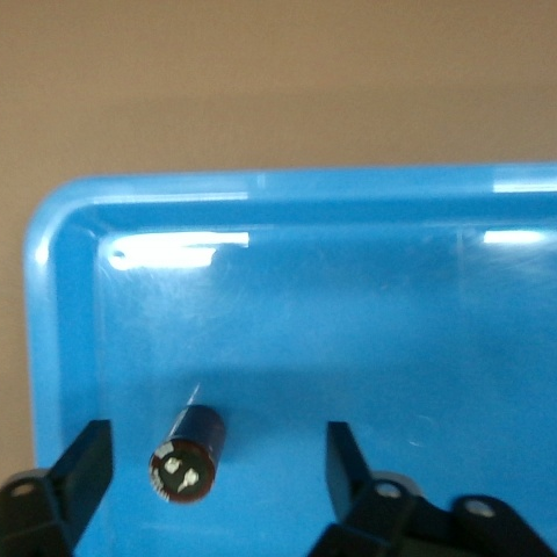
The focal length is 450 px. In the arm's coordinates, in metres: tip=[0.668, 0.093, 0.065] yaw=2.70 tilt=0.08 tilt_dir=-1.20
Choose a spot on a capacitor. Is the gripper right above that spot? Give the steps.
Capacitor: pixel (185, 461)
Spot straight below the gripper: (234, 397)
Error right in the picture ~ -0.016 m
Error up in the picture ~ -0.012 m
Picture right, in the arm's axes = (cos(yaw), sin(yaw)) = (cos(2.70), sin(2.70)) = (-0.904, 0.427)
Picture up, in the arm's axes = (-sin(yaw), cos(yaw)) = (-0.427, -0.904)
Move = error right * picture right + error up * picture up = -0.016 * (-0.904, 0.427) + (-0.012) * (-0.427, -0.904) = (0.020, 0.004) m
Target = tip + move = (0.668, 0.093) + (0.020, 0.004) = (0.688, 0.097) m
Distance to move = sqrt(0.020**2 + 0.004**2) = 0.02040 m
Lined up (within 0.02 m)? 0.02040 >= 0.02, so no
